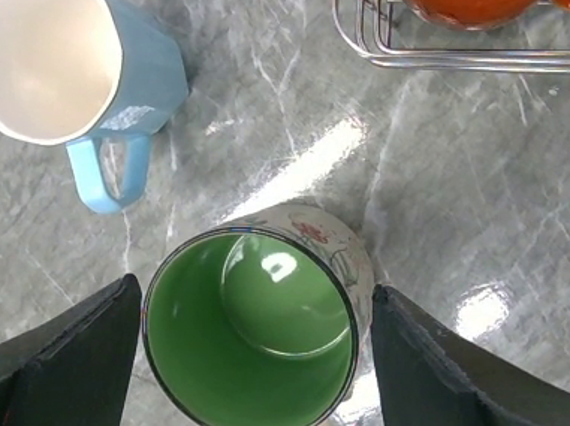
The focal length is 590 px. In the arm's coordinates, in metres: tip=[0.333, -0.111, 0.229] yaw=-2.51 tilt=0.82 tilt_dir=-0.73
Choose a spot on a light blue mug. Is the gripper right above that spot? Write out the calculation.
Light blue mug: at (62, 60)
Spot straight below the gripper: (328, 242)
Offset right in the image ~ -0.142 m
Offset up in the image ~ 0.090 m
Image right, in the arm's axes = (cos(yaw), sin(yaw)) = (cos(-2.51), sin(-2.51)) = (-0.807, -0.590)
Image up, in the arm's axes = (-sin(yaw), cos(yaw)) = (0.590, -0.807)
Move = offset right * image right + offset up * image up = -0.142 * (-0.807, -0.590) + 0.090 * (0.590, -0.807) = (0.168, 0.011) m
Target = tip + move = (0.333, -0.111) + (0.168, 0.011) = (0.501, -0.100) m
Length of the move = sqrt(0.168**2 + 0.011**2) = 0.168 m
Lined up (within 0.02 m)? 0.168 >= 0.02, so no
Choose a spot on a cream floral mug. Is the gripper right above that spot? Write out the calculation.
Cream floral mug: at (250, 334)
Spot straight below the gripper: (328, 242)
Offset right in the image ~ -0.060 m
Offset up in the image ~ -0.068 m
Image right, in the arm's axes = (cos(yaw), sin(yaw)) = (cos(-2.51), sin(-2.51)) = (-0.807, -0.590)
Image up, in the arm's axes = (-sin(yaw), cos(yaw)) = (0.590, -0.807)
Move = offset right * image right + offset up * image up = -0.060 * (-0.807, -0.590) + (-0.068) * (0.590, -0.807) = (0.008, 0.090) m
Target = tip + move = (0.333, -0.111) + (0.008, 0.090) = (0.341, -0.021) m
Length of the move = sqrt(0.008**2 + 0.090**2) = 0.090 m
Lined up (within 0.02 m)? 0.090 >= 0.02, so no
